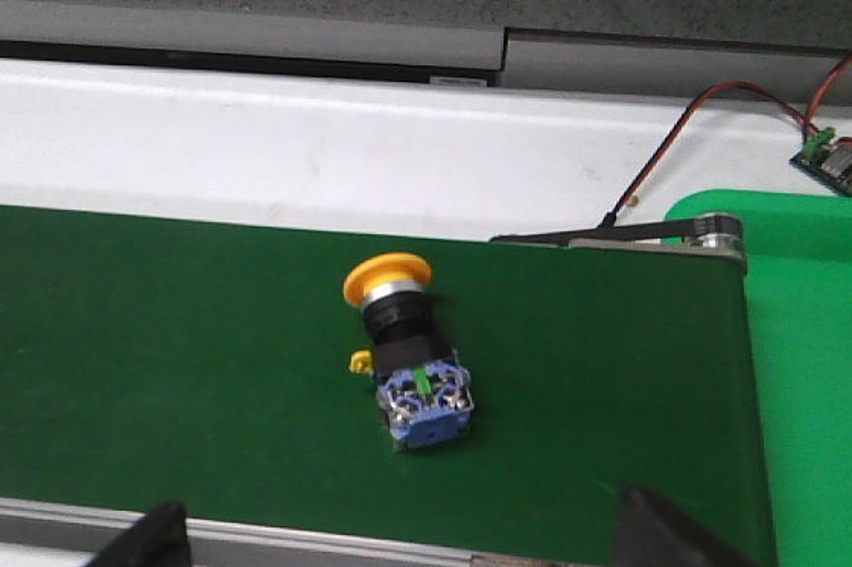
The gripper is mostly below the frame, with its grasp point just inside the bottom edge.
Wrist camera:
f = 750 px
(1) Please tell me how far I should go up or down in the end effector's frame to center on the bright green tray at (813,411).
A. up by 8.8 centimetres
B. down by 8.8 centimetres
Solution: B. down by 8.8 centimetres
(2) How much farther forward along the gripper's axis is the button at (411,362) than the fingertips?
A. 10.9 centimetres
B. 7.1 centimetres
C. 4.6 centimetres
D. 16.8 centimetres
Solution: D. 16.8 centimetres
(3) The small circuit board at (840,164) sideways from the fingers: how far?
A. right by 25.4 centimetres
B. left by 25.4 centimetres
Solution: A. right by 25.4 centimetres
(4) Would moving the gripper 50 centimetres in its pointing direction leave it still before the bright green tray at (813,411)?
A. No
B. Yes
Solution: A. No
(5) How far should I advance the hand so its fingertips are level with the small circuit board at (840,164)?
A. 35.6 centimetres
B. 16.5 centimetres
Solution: A. 35.6 centimetres
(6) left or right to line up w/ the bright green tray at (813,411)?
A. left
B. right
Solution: B. right
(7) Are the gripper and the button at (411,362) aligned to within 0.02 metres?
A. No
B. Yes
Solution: A. No
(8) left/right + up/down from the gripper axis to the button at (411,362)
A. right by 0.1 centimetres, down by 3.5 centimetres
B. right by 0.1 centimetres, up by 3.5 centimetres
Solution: A. right by 0.1 centimetres, down by 3.5 centimetres
